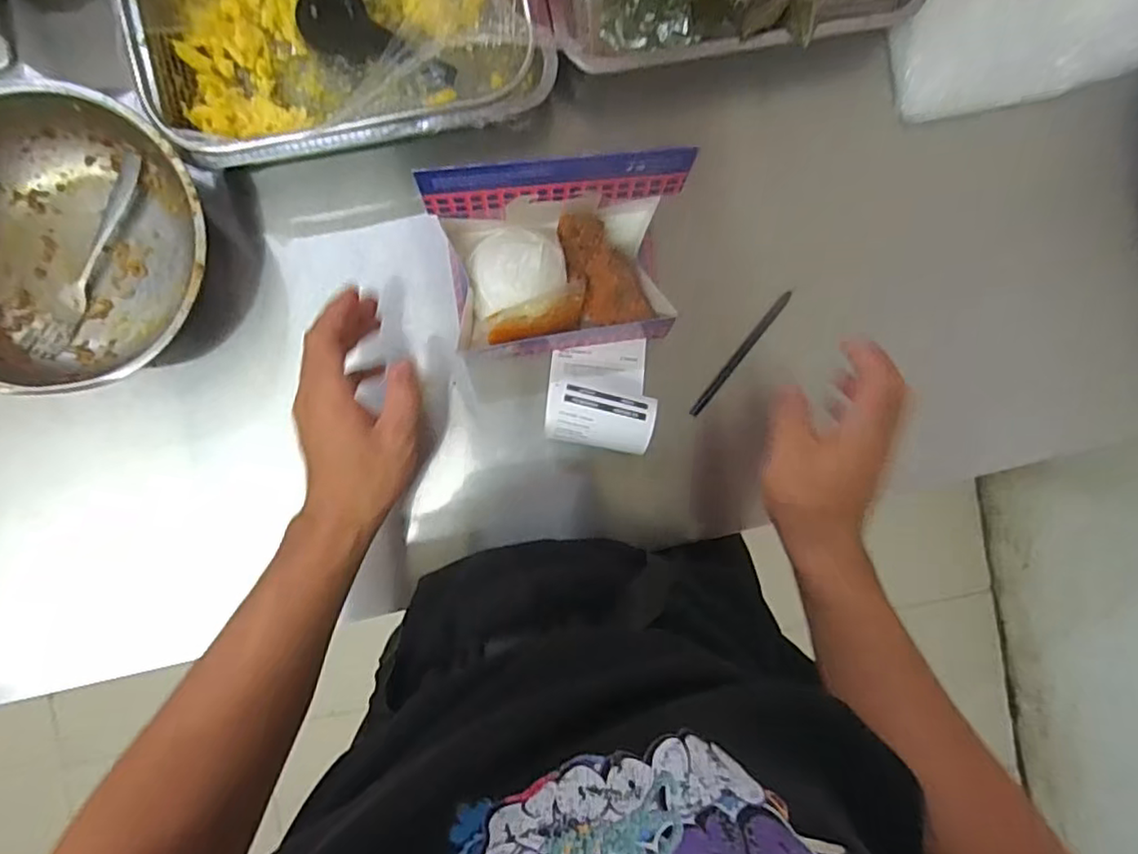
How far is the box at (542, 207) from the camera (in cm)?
46.1
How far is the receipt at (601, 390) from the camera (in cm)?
51.5
